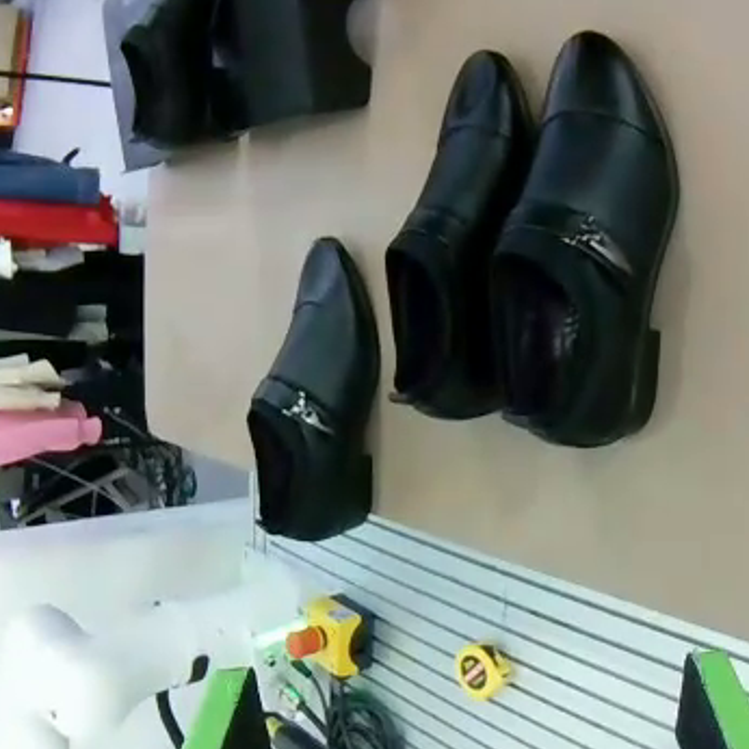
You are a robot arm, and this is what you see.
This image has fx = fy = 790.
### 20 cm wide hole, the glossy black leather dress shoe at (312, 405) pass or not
Yes

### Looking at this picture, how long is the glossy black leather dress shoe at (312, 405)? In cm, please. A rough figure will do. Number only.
27

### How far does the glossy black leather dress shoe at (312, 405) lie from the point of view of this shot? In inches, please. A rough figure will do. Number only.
26

